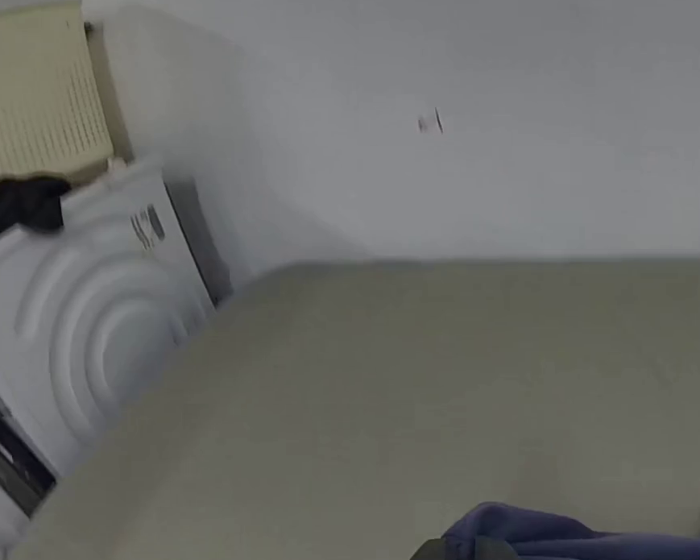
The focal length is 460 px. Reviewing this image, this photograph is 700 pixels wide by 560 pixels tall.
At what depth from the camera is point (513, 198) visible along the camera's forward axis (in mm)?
838

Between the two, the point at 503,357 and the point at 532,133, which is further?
the point at 532,133

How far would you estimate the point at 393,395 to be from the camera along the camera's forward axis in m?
0.53

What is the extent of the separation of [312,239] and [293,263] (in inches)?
2.76

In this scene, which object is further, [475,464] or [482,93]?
[482,93]

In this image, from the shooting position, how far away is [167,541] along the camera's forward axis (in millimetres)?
423

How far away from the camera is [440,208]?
0.91 meters

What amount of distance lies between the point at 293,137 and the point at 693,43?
798mm

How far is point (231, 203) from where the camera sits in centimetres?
113.0

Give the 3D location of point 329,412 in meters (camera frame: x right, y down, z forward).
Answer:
(-0.028, 0.158, 0.541)

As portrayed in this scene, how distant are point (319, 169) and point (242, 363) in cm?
47.0

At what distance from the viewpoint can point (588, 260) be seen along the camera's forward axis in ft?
2.39

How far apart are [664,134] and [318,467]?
2.534ft

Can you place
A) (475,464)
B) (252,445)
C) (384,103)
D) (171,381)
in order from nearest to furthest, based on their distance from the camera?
(475,464) < (252,445) < (171,381) < (384,103)

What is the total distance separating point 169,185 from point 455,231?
30.21 inches

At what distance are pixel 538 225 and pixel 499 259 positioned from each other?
0.368ft

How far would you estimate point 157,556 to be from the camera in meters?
0.41

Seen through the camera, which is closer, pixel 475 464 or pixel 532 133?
pixel 475 464

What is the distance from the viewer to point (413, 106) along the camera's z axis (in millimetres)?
844

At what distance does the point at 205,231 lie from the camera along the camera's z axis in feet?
3.96

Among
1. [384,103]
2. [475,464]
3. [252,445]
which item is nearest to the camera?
[475,464]

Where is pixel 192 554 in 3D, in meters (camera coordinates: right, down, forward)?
(-0.175, 0.264, 0.397)

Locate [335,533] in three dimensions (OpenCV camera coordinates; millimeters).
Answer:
(-23, 228, 376)
